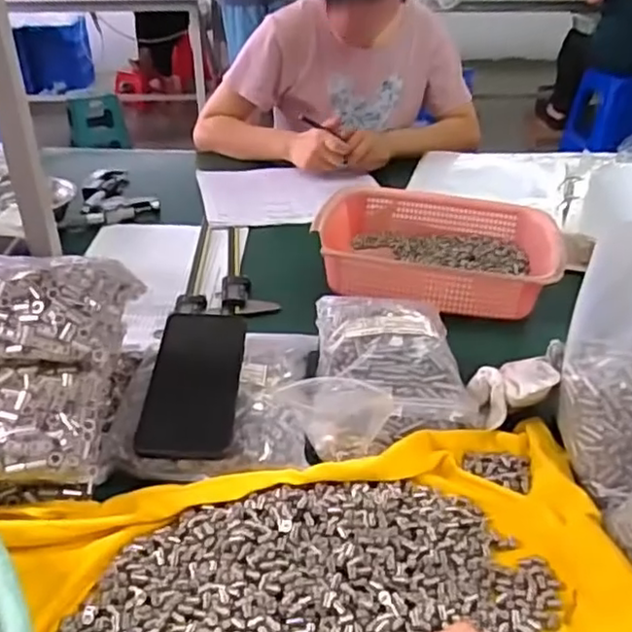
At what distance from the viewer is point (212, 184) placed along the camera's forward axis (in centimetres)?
108.9

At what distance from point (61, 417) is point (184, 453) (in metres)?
0.101

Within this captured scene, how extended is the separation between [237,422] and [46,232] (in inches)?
16.42

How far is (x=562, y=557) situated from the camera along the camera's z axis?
474 millimetres

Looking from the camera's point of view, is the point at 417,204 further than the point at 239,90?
No

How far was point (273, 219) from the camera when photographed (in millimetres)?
968

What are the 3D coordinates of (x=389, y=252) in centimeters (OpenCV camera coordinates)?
(10.2, -8.8, 89.7)

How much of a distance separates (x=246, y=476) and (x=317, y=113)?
85.9 cm

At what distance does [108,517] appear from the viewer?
0.492 metres

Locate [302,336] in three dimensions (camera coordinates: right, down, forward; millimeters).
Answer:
(-14, 22, 688)

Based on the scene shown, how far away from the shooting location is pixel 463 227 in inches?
36.25

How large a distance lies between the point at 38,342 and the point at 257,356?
21.7cm

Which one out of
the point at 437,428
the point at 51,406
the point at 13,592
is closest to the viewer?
the point at 13,592

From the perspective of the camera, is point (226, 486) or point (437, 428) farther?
point (437, 428)

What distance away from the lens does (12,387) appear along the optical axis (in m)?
0.491

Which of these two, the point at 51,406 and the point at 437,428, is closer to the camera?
the point at 51,406

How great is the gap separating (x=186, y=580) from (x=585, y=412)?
1.102 ft

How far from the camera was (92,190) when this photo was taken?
102.1cm

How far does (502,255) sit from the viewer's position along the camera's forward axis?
868 millimetres

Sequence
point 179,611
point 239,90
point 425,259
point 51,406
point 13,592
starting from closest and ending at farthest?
1. point 13,592
2. point 179,611
3. point 51,406
4. point 425,259
5. point 239,90

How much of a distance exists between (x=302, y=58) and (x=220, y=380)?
78.2 centimetres

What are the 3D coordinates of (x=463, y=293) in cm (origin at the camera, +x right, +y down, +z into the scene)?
(17.4, -2.7, 76.6)

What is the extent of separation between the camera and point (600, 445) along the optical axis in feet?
1.707
